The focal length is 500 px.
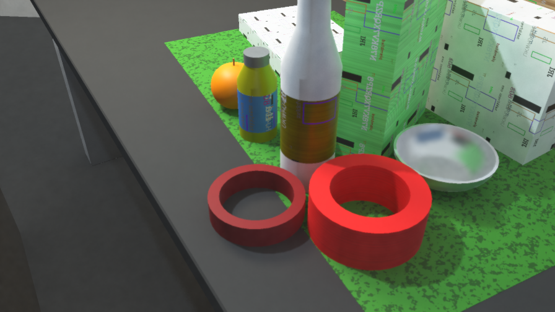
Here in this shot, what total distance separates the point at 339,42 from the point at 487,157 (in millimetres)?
320

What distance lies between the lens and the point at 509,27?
1.754 ft

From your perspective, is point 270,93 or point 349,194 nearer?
point 349,194

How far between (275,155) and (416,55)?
0.197 meters

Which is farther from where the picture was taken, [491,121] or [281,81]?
[491,121]

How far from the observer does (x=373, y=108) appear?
53.3cm

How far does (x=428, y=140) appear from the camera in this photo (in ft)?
1.944

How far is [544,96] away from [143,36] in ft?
2.112

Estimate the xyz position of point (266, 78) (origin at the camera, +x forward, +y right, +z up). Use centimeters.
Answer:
(56.9, -1.3, 8.9)

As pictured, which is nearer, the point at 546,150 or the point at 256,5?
the point at 546,150

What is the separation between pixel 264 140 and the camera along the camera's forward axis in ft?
2.015

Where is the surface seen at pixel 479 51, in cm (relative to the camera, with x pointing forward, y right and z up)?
(57.7, 23.5, 12.2)

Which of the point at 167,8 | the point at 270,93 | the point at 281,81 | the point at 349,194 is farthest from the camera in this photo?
the point at 167,8

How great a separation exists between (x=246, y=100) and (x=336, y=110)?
131 millimetres

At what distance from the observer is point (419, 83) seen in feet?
1.961

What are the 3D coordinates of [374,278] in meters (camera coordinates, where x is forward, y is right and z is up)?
(0.446, 0.087, -0.110)

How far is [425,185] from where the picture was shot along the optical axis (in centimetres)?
47.5

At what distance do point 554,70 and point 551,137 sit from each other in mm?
107

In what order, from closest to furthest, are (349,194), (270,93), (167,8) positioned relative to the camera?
(349,194), (270,93), (167,8)

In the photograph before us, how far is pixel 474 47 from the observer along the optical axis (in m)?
0.581

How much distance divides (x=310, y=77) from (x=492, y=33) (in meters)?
0.241

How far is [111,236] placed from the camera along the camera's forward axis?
66.12 inches

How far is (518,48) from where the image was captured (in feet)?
1.752
